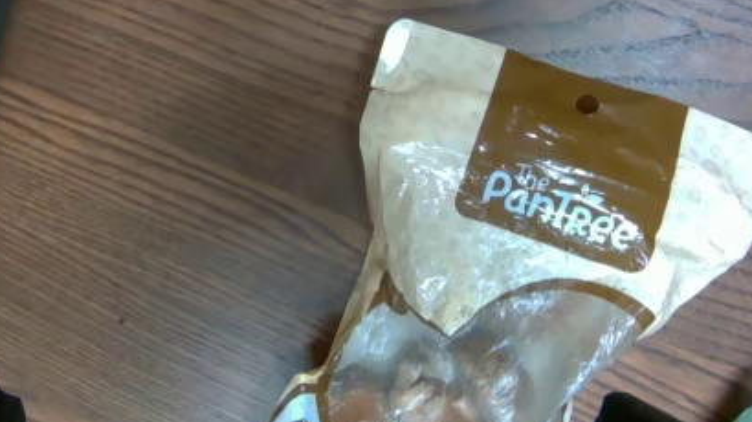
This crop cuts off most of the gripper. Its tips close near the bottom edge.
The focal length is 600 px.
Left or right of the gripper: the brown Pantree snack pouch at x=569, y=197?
right
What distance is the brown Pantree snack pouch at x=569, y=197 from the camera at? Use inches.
8.3
